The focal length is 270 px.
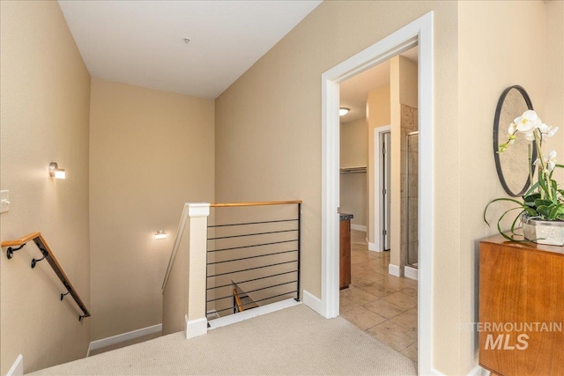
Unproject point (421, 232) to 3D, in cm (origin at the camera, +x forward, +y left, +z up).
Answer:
(163, -83, -26)

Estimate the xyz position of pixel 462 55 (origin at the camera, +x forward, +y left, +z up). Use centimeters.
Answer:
(148, -98, 72)

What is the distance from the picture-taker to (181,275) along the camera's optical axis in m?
2.56

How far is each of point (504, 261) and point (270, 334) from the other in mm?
1590

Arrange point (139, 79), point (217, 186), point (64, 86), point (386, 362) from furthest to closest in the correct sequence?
point (217, 186), point (139, 79), point (64, 86), point (386, 362)

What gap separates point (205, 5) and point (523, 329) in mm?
3278

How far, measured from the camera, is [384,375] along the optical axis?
1.63 meters

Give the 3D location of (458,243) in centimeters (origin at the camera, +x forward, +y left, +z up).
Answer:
(148, -96, -30)

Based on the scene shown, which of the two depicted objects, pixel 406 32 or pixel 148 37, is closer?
pixel 406 32

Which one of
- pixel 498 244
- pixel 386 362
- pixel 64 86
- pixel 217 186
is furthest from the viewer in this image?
pixel 217 186

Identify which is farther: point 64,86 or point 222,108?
point 222,108

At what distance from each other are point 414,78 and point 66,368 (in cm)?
443

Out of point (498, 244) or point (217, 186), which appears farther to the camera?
point (217, 186)

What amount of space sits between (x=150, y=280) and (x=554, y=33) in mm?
5887

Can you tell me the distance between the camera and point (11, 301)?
1.59 m

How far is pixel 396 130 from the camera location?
3.46m

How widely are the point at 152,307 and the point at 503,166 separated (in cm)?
518

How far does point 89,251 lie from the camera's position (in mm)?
4199

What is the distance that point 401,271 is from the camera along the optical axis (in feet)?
11.2

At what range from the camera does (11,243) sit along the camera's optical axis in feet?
4.96

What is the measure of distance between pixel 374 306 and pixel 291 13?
9.52ft

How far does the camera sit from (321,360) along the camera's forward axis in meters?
1.76

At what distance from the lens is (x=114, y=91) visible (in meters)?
4.39
